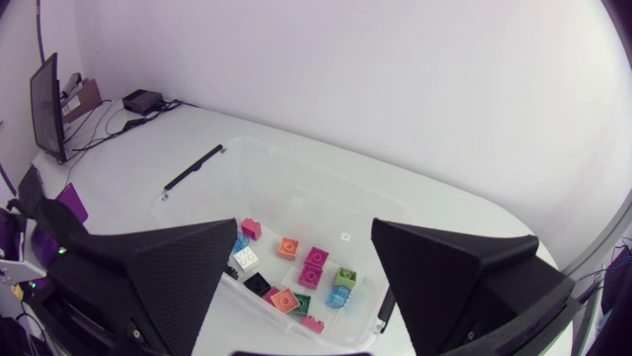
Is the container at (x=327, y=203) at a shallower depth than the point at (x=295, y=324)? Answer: No
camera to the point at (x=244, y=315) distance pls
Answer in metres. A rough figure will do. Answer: Around 0.29m.
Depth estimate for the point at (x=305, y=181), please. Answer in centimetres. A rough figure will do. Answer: The depth is 31cm.
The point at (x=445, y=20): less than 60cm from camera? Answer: Yes
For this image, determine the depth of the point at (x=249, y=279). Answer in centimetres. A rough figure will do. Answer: 31cm.
